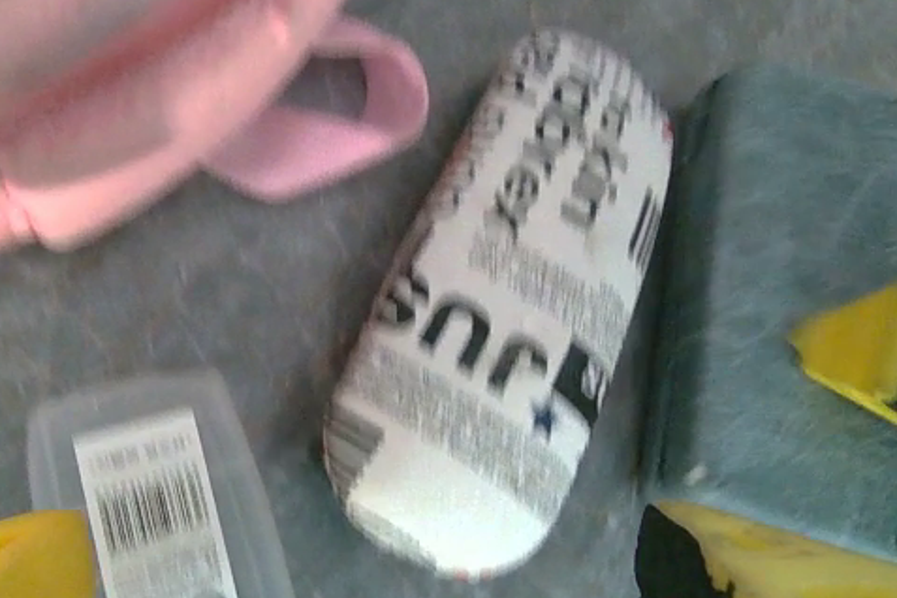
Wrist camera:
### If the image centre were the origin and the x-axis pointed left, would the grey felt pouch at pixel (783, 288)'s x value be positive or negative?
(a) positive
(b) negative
b

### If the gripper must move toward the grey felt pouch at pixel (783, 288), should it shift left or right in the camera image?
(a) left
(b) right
b

